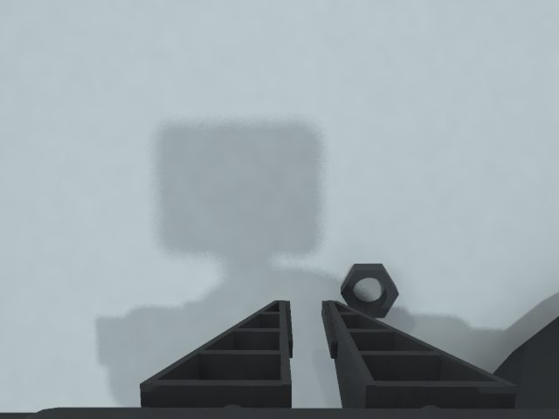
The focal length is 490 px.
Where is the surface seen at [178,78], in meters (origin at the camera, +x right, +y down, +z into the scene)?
(-0.034, -0.044, 0.165)

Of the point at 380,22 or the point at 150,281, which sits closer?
the point at 380,22

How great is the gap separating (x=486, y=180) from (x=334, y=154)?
0.049 m

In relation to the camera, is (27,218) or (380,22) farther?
(27,218)

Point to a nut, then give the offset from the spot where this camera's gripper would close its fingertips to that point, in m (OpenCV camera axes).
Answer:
[374,305], offset (0.023, 0.001, 0.006)

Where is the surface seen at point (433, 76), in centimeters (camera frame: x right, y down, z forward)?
(4.8, -4.2, 15.5)

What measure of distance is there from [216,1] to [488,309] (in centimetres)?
13.5

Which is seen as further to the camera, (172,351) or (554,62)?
(172,351)

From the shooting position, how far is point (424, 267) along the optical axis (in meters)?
0.164

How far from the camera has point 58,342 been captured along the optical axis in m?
0.185

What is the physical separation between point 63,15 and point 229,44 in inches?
2.28

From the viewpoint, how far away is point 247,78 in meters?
0.162

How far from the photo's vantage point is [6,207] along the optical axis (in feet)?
0.589

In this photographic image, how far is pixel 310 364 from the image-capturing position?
0.572 ft

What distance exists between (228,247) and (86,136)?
63 millimetres

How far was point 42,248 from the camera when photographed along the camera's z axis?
0.180m

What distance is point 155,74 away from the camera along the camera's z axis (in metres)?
0.165

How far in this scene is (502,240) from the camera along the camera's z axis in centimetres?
16.0
